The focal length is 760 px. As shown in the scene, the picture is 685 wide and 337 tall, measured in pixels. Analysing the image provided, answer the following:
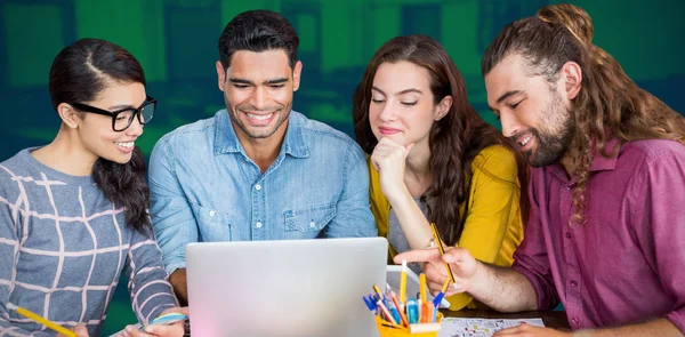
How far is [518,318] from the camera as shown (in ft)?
6.57

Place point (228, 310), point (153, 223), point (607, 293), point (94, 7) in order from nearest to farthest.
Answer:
point (228, 310)
point (607, 293)
point (153, 223)
point (94, 7)

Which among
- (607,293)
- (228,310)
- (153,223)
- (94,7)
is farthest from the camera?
(94,7)

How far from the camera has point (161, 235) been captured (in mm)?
2424

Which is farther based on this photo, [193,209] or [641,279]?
[193,209]

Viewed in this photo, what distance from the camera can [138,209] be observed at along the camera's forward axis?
2223 mm

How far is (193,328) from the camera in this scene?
5.40ft

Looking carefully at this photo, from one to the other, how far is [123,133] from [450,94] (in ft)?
3.60

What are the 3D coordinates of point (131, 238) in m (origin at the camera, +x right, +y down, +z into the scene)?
(-0.62, 0.20, 2.23)

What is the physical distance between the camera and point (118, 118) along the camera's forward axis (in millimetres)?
2121

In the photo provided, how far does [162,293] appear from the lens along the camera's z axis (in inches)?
83.4

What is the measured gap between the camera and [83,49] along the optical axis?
2082 mm

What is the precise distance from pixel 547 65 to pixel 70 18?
8.92ft

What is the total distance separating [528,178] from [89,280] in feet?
4.67

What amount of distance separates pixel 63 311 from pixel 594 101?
1560 millimetres

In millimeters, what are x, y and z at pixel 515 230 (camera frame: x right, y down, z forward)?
(608, 217, 2668)

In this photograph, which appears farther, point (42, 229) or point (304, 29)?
point (304, 29)

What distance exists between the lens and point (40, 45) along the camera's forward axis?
3893 millimetres

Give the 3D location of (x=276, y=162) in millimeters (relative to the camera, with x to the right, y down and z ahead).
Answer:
(-224, -19, 2590)

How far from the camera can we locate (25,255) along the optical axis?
205 cm

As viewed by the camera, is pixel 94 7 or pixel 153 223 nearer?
pixel 153 223

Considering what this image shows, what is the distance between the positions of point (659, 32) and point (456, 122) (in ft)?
6.02

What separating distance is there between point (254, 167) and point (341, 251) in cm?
102
